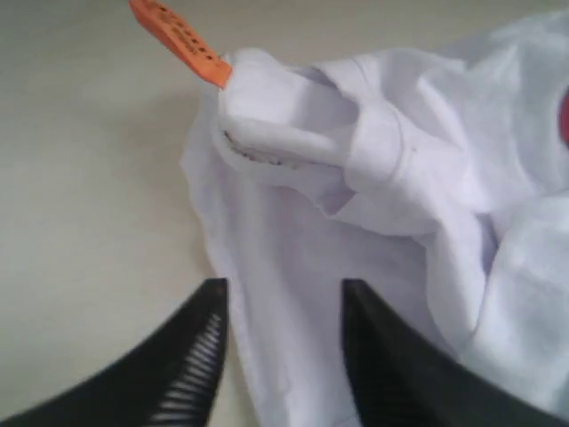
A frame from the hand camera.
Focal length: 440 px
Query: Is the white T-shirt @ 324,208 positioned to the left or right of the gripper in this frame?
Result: right
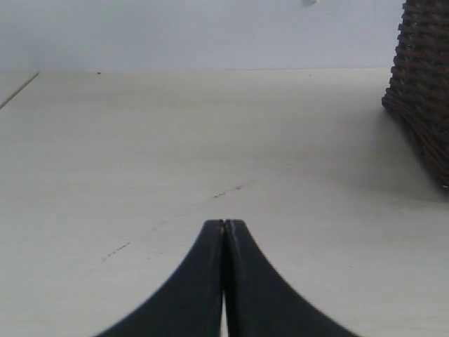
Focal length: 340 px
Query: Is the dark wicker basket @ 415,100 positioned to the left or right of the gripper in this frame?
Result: right
